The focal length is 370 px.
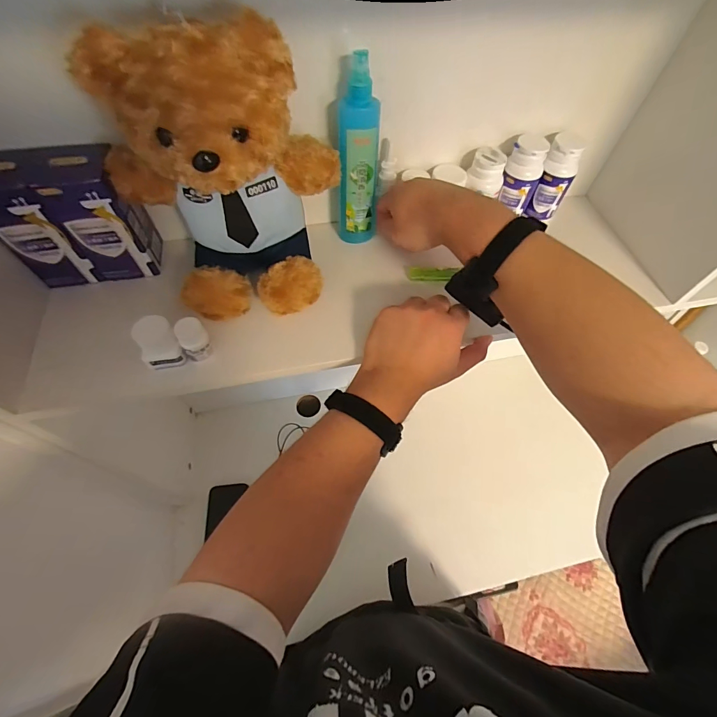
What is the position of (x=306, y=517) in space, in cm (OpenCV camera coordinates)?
(-4.0, 12.6, 30.1)

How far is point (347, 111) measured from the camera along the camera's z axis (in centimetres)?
36.9

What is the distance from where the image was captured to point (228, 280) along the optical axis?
400 millimetres

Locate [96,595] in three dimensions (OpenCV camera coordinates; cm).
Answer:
(-34.4, 31.2, 51.1)

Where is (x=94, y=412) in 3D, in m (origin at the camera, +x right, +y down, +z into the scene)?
(-0.328, 0.066, 0.479)

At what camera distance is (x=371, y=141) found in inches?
15.28

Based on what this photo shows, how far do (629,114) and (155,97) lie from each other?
0.536 metres

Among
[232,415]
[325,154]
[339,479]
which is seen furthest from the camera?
[232,415]

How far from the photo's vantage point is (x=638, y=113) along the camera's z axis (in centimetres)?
44.9

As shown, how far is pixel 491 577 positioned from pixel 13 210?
3.026 ft

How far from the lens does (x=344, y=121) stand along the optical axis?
1.233ft

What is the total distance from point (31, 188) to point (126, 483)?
16.59 inches

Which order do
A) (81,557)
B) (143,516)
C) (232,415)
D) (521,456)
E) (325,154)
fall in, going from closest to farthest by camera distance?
(325,154) → (81,557) → (143,516) → (521,456) → (232,415)

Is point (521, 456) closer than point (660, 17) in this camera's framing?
No

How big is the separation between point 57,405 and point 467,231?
0.458 metres

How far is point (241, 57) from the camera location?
28.4 centimetres

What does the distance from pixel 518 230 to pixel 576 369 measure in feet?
0.421

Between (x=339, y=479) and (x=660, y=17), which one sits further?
(x=660, y=17)

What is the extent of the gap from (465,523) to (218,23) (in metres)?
0.842

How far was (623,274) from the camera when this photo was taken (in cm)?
51.2

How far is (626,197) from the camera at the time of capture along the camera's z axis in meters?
0.489

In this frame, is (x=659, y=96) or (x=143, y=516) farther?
(x=143, y=516)

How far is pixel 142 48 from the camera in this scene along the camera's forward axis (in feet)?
0.899
